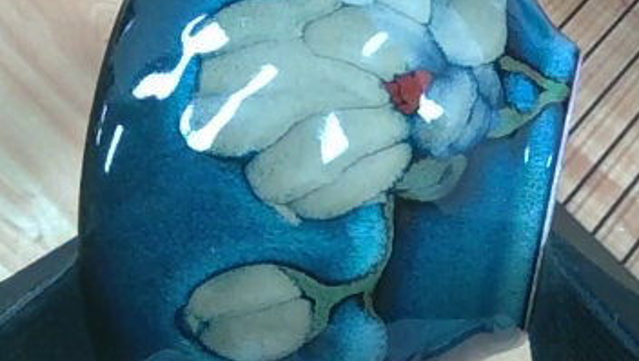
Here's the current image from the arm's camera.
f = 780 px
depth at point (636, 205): 0.360 m
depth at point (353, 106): 0.113 m
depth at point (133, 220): 0.115 m
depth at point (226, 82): 0.112 m
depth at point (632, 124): 0.367 m
